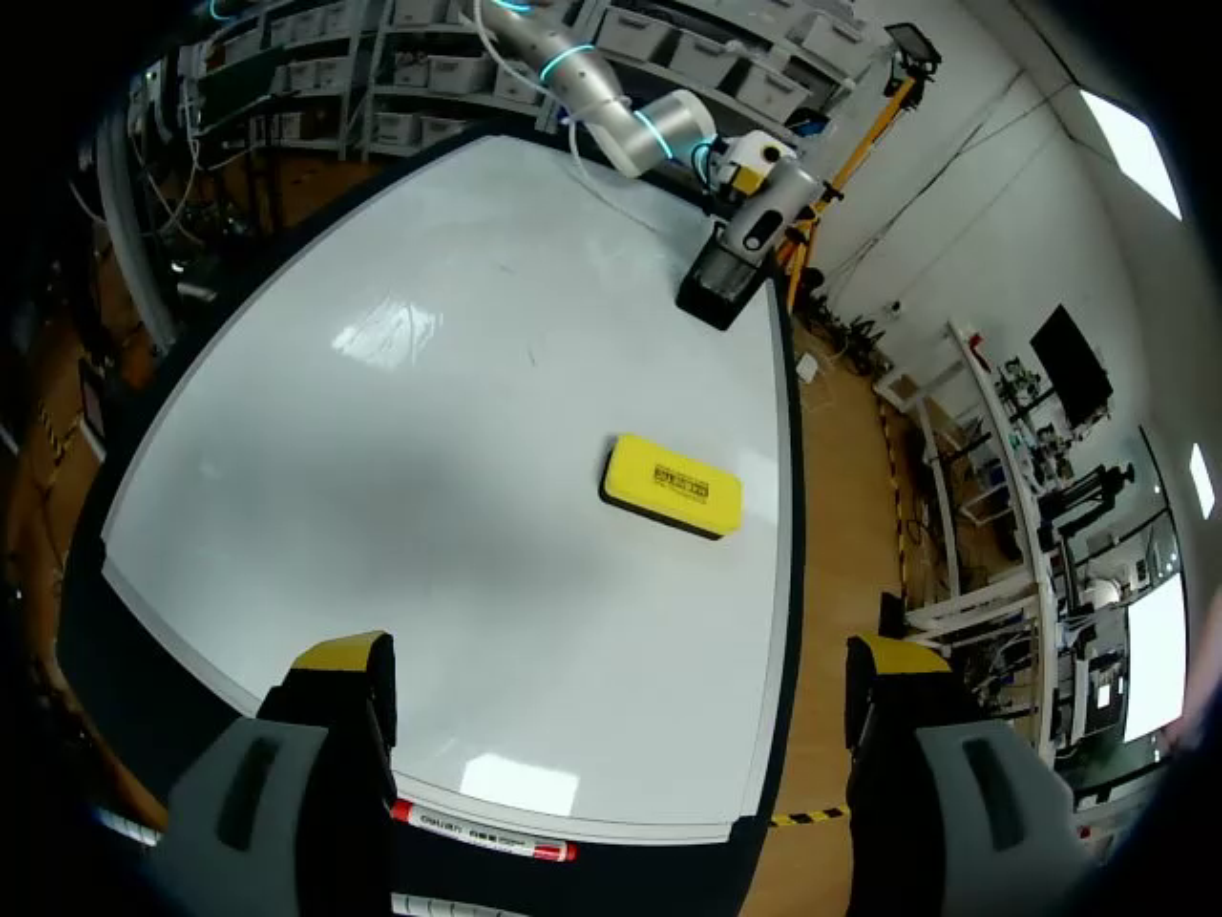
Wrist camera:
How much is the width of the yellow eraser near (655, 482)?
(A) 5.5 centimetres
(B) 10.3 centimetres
A
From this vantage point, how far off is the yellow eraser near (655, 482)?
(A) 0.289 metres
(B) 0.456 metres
A
